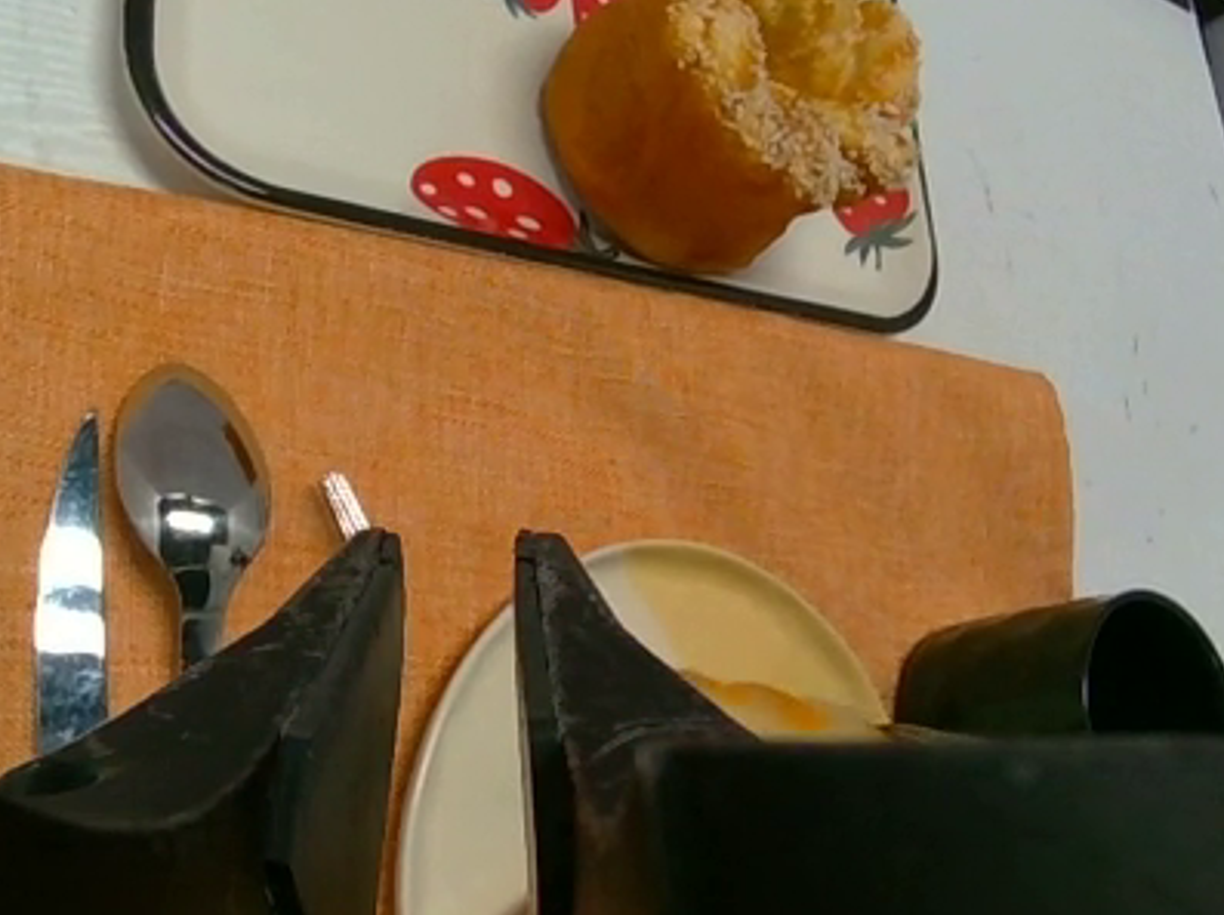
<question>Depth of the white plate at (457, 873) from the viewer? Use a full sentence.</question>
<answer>The camera depth at the white plate at (457, 873) is 33.6 cm.</answer>
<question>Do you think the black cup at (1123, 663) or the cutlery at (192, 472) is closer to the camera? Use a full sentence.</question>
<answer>Between the cutlery at (192, 472) and the black cup at (1123, 663), the nearer to the camera turns out to be the cutlery.</answer>
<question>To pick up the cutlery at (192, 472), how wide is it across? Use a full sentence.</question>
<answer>The width across the cutlery at (192, 472) works out to 3.8 cm.</answer>
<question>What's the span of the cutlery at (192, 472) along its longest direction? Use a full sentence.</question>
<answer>Measured along its longest side, the cutlery at (192, 472) is about 6.2 cm.</answer>
